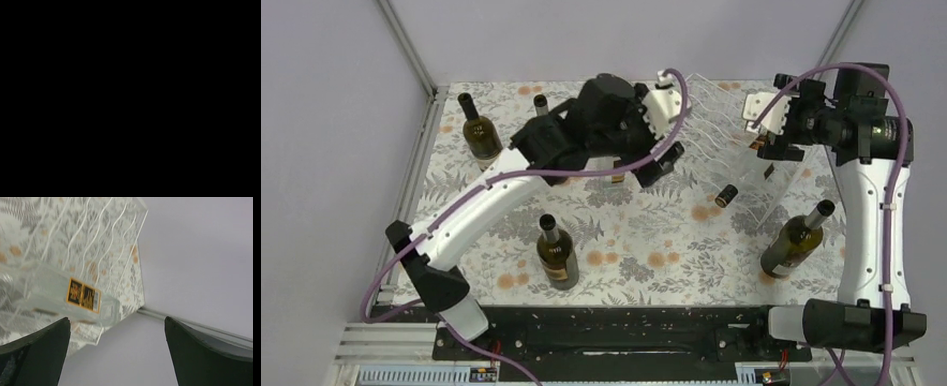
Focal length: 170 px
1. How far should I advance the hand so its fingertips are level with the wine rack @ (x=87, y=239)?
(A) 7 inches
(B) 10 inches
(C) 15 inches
(C)
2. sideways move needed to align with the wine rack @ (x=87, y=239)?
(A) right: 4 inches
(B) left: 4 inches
(B)
